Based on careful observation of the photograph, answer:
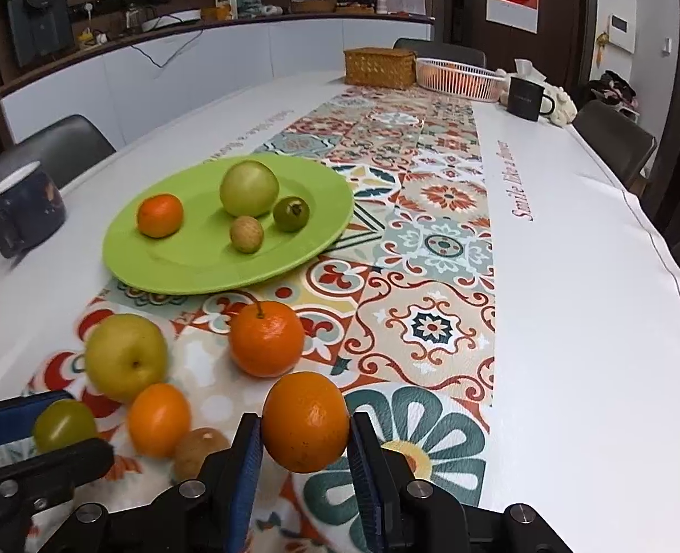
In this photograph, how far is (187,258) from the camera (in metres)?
0.256

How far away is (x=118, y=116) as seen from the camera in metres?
0.943

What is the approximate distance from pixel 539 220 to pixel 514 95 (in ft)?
1.861

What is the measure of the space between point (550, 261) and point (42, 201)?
526 millimetres

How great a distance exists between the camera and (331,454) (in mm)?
102

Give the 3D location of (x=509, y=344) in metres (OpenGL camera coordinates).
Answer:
(0.110, -0.040, -0.205)

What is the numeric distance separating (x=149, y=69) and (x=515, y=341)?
1388mm

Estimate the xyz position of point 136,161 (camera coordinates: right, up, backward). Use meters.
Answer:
(-0.309, 0.192, -0.463)

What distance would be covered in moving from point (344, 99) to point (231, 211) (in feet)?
1.726

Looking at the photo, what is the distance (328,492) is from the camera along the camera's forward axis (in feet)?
0.451

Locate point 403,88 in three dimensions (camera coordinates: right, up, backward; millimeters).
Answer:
(168, 483, -801)

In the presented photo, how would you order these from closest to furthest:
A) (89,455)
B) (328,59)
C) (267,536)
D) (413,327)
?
1. (89,455)
2. (267,536)
3. (413,327)
4. (328,59)

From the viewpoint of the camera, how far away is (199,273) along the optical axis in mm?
228

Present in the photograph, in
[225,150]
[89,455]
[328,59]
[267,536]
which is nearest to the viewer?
[89,455]

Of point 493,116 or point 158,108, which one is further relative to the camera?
point 158,108

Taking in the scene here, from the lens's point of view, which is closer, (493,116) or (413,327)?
(413,327)

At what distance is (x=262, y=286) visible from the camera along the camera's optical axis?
240 mm

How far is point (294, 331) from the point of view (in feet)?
0.572

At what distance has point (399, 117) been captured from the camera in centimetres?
57.5

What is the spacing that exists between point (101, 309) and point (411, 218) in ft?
0.886

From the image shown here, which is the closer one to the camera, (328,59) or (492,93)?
(492,93)

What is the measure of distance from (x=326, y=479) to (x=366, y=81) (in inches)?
35.29

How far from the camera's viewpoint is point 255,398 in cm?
17.4
